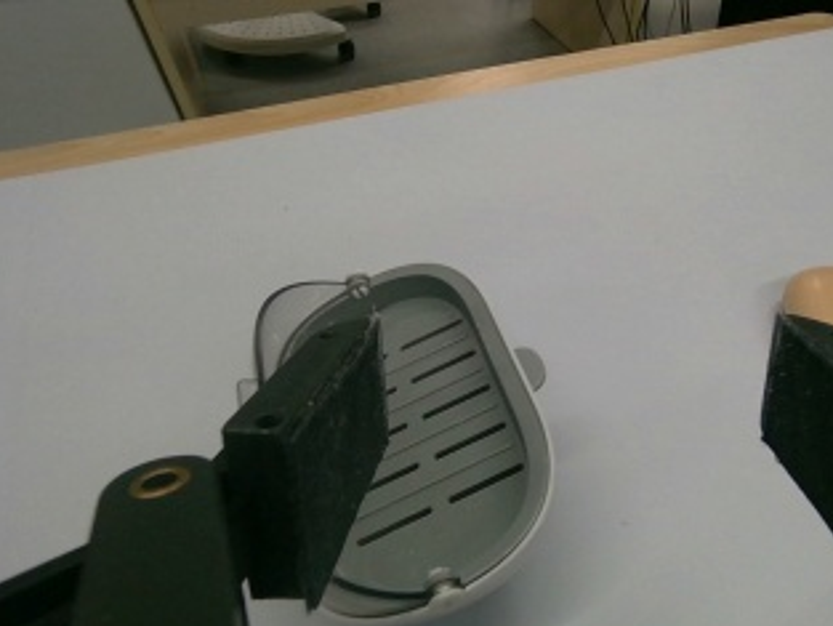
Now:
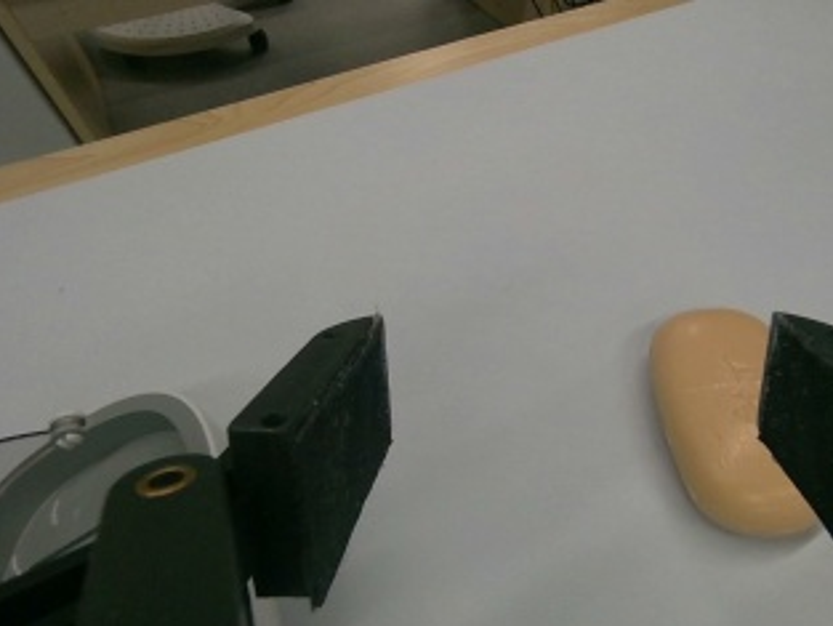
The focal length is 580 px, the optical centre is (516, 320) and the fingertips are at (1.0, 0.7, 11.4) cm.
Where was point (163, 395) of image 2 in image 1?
[442, 266]
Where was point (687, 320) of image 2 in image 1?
[811, 276]
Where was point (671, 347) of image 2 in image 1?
[800, 299]
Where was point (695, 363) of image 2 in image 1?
[823, 312]
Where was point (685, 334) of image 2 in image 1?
[810, 288]
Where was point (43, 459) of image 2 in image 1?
[340, 304]
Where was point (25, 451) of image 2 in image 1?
[328, 295]
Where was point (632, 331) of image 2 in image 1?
[758, 289]
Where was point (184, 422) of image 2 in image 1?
[466, 292]
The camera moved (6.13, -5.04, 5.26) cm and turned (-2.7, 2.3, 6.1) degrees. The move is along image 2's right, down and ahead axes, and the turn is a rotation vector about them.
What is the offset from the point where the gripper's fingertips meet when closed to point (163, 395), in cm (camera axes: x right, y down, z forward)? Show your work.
Same point in image 1: (442, 266)
Lens distortion: small
Corrected for the turn = (442, 266) rotated by (2.7, -2.3, -6.1) degrees = (411, 247)
Shift in x = 411 - 163 = 248 px
Pixels from centre = 411 - 516 = -105 px
Depth = (focal length · move right - pixels from centre · move ahead) / shift = (580 · 6.13 - (-105) · 5.26) / 248 = (3555.4 - (-552.3)) / 248 = 4107.7 / 248 = 16.6 cm
Right of the camera = (x - centre x) · depth / focal length = (163 - 516) · 16.6 / 580 = -10.1 cm
Down from the camera = (y - centre y) · depth / focal length = (395 - 320) · 16.6 / 580 = 2.1 cm
From the fingertips = (right, down, depth) - fingertips = (-10.1, 2.1, 16.6) - (1.0, 0.7, 11.4) = (-11.1, 1.4, 5.2) cm
Between the fingers? no
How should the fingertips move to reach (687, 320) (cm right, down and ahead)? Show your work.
Same point in image 1: (811, 276)
Lens distortion: small
Corrected for the turn = (811, 276) rotated by (2.7, -2.3, -6.1) degrees = (776, 220)
Shift in y = 220 - 320 = -100 px
Pixels from centre = 220 - 320 = -100 px
Depth = (focal length · move down - pixels from centre · move ahead) / shift = (580 · (-5.04) - (-100) · 5.26) / (-100) = (-2923.2 - (-526)) / (-100) = -2397.2 / (-100) = 24.0 cm
Right of the camera = (x - centre x) · depth / focal length = (687 - 516) · 24.0 / 580 = 7.1 cm
Down from the camera = (y - centre y) · depth / focal length = (320 - 320) · 24.0 / 580 = 0.0 cm
From the fingertips = (right, down, depth) - fingertips = (7.1, 0.0, 24.0) - (1.0, 0.7, 11.4) = (6.1, -0.7, 12.6) cm
Between the fingers? no
